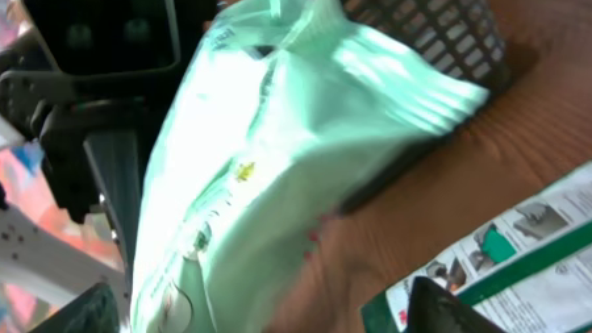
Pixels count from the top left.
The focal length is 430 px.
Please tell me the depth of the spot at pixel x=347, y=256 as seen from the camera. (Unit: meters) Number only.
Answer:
0.577
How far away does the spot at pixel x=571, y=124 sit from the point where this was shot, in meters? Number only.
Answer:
0.478
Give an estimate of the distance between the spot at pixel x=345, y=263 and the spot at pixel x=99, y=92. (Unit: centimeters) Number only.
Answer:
45.6
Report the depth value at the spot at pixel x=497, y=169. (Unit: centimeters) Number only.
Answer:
50.6
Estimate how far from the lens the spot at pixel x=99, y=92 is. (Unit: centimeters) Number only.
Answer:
16.5
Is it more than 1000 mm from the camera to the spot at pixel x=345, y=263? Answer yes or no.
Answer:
No
